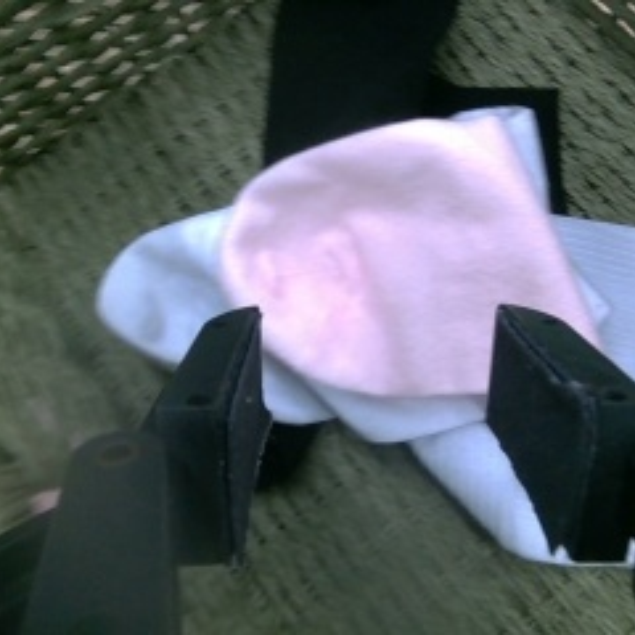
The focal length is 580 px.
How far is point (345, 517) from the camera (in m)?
0.209
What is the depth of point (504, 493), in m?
0.180
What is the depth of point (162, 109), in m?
0.250
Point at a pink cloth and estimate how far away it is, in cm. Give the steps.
Location: (392, 236)
Opposite edges: (340, 142), (445, 393)
Span in pixels = sqrt((445 - 340)^2 + (393 - 142)^2) = 272 px
Physical span: about 7.7 cm
Distance from the camera = focal length * physical span / span in pixels = 580 * 7.7 / 272 = 16.4 cm
